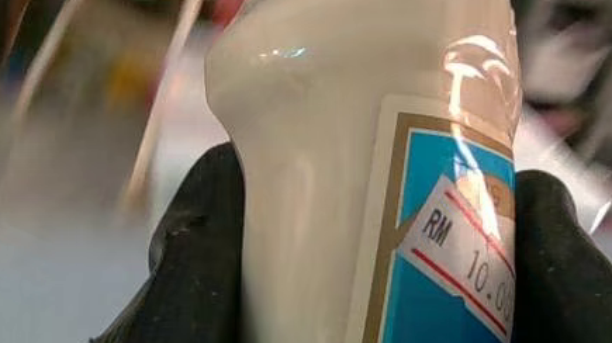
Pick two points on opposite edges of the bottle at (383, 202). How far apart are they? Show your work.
Physical size ≈ 3.3 cm
Edges: (246, 206), (514, 200)
Size in pixels = √((514 - 246)² + (206 - 200)²) = 268 px
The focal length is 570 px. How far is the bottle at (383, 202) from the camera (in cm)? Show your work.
Distance from the camera = focal length · physical size / size in pixels = 570 · 3.3 / 268 = 7.0 cm
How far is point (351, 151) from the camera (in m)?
0.065
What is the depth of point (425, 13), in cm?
7.3
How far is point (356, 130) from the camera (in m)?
0.066
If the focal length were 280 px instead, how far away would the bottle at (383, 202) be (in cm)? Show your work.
Distance from the camera = focal length · physical size / size in pixels = 280 · 3.3 / 268 = 3.4 cm
